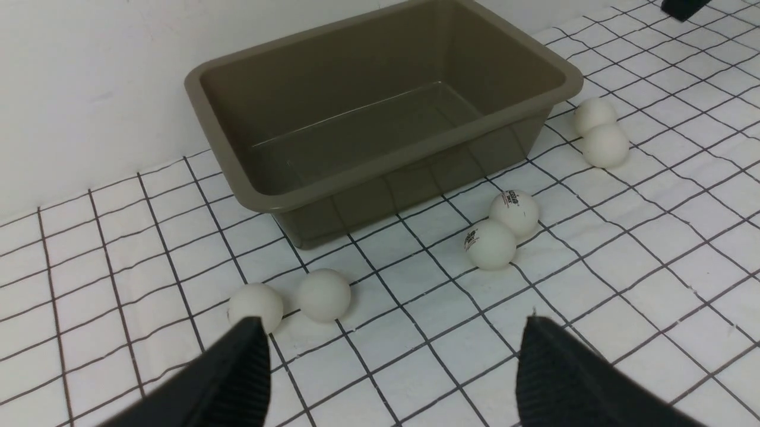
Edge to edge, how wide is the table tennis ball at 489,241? 39 mm
